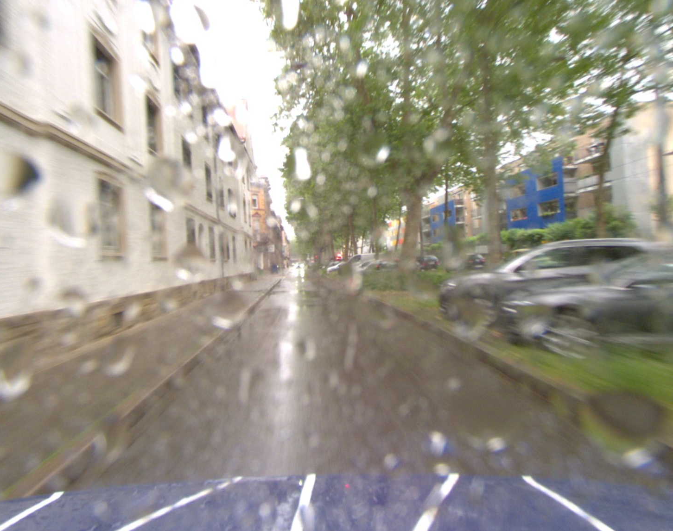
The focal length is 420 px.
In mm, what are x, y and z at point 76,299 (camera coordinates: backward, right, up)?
(-7327, -4728, -619)

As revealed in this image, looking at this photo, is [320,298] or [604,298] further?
[320,298]

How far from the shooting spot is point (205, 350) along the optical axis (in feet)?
24.9

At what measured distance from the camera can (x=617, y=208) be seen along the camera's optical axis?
3189 cm

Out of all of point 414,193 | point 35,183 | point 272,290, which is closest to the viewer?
point 35,183

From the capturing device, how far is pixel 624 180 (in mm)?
35105

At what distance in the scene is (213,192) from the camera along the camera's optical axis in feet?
69.5

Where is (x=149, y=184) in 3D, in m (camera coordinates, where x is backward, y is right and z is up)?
(-11.04, -5.09, 2.18)

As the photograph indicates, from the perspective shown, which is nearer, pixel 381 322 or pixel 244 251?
pixel 381 322

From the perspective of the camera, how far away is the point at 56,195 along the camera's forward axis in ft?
22.5

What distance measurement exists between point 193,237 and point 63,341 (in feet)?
33.0

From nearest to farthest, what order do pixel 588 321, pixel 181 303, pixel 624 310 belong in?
pixel 624 310 < pixel 588 321 < pixel 181 303

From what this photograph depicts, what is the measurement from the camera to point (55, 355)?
6.49m

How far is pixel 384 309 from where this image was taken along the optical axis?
13470mm

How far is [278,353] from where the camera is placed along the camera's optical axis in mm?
7697

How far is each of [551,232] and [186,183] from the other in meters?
34.0

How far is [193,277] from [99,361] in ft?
30.8

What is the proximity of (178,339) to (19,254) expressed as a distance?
3.56 m

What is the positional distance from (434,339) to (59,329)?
21.1 feet

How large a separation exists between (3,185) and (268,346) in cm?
513

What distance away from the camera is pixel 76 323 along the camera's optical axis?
7.14 m

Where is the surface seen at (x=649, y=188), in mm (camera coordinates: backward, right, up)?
(-34890, 24422, 6090)

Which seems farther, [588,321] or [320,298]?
[320,298]
